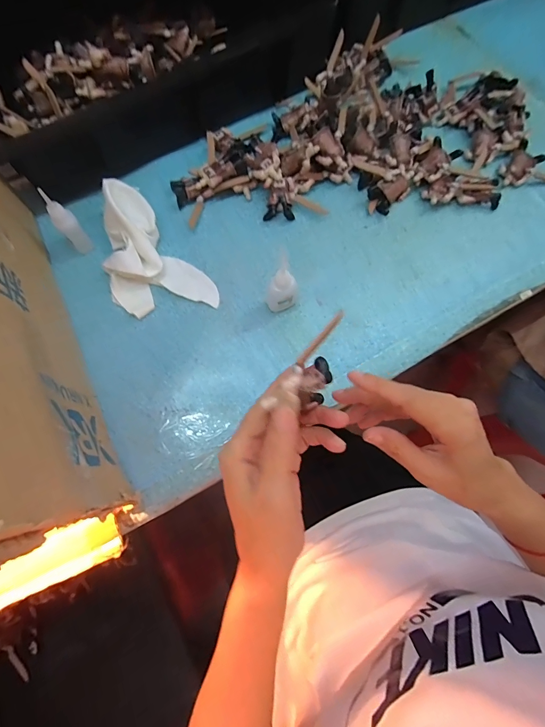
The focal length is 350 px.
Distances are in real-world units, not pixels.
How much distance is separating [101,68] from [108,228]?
0.511 feet

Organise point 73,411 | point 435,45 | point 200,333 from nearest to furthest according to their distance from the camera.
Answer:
point 73,411, point 200,333, point 435,45

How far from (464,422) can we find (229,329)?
23.5 centimetres

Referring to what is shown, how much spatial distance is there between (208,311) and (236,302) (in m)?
0.033

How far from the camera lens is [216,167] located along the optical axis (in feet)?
1.263

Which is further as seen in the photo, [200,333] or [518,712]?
[200,333]

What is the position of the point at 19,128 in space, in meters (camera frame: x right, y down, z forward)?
(-0.290, -0.270, 0.367)

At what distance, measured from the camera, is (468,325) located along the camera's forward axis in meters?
0.397

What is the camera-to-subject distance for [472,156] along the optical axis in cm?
44.4

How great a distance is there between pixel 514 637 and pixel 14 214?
0.545 meters

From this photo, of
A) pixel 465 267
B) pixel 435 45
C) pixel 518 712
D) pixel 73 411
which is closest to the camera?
pixel 518 712

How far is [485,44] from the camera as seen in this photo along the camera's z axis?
1.659 feet

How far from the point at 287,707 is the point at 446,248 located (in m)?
0.521

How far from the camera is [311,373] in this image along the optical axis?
23.7cm

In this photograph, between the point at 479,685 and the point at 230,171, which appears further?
the point at 230,171

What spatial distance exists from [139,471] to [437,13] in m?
0.759

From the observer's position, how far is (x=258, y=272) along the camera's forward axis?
15.59 inches

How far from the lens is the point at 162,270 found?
15.14 inches

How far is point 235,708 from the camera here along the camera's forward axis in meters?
0.260

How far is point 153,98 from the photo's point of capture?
0.491m

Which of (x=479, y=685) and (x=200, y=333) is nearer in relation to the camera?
(x=479, y=685)

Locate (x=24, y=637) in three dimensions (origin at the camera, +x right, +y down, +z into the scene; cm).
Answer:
(-38.2, 41.7, 54.6)

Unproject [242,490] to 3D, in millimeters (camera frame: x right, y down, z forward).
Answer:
(-19, 77, 218)
